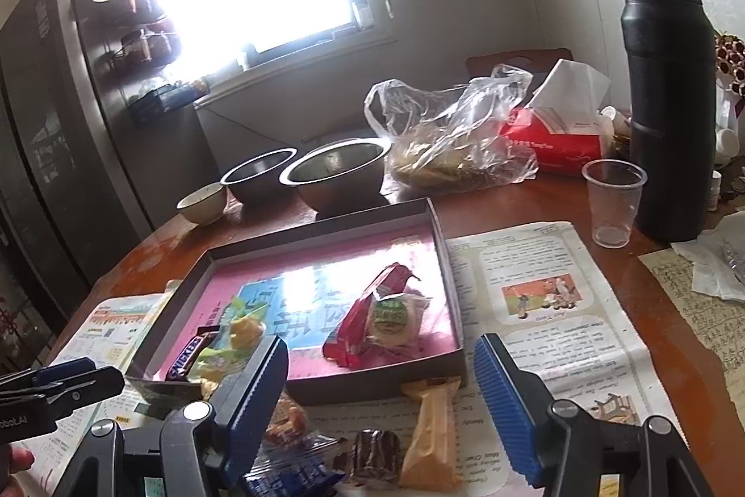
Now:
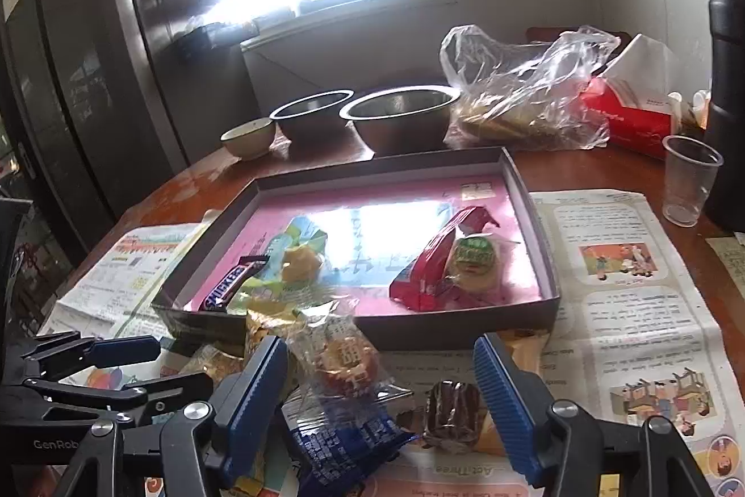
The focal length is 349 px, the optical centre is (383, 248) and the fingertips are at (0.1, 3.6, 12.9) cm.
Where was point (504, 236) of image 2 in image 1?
[422, 290]
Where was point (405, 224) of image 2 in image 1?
[340, 283]
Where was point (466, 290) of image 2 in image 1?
[385, 347]
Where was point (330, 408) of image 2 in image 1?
[273, 456]
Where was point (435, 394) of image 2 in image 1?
[357, 441]
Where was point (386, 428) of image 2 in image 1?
[319, 472]
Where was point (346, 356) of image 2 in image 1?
[276, 415]
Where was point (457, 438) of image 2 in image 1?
[378, 477]
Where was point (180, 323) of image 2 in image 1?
[151, 391]
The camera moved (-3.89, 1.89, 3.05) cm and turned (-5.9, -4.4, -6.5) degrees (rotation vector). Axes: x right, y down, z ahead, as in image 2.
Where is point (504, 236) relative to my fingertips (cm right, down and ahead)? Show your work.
Match in image 1: (422, 290)
Lens distortion: small
With the camera's turn undone = (422, 290) rotated by (5.9, 4.4, 6.5) degrees = (446, 260)
Disparity in x = 446 - 504 = -58 px
Pixels from centre = 446 - 383 = 63 px
Depth = (focal length × move right - pixels from centre × move ahead) / disparity = (349 × (-3.89) - 63 × 3.05) / (-58) = (-1357.61 - 192.15) / (-58) = -1549.76 / (-58) = 26.7 cm
Right of the camera ≈ 9.6 cm
Down from the camera ≈ -1.0 cm
From the fingertips = (right, down, depth) - fingertips = (9.6, -1.0, 26.7) - (0.1, 3.6, 12.9) = (9.5, -4.6, 13.8) cm
Between the fingers? no
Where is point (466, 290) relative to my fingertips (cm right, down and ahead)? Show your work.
Match in image 1: (385, 347)
Lens distortion: small
With the camera's turn undone = (385, 347) rotated by (5.9, 4.4, 6.5) degrees = (402, 310)
Disparity in x = 402 - 466 = -64 px
Pixels from centre = 402 - 383 = 19 px
Depth = (focal length × move right - pixels from centre × move ahead) / disparity = (349 × (-3.89) - 19 × 3.05) / (-64) = (-1357.61 - 57.95) / (-64) = -1415.56 / (-64) = 22.1 cm
Right of the camera = (x - centre x) × depth / focal length = (466 - 383) × 22.1 / 349 = 5.3 cm
Down from the camera = (y - centre y) × depth / focal length = (290 - 248) × 22.1 / 349 = 2.7 cm
From the fingertips = (right, down, depth) - fingertips = (5.3, 2.7, 22.1) - (0.1, 3.6, 12.9) = (5.2, -0.9, 9.2) cm
Between the fingers? no
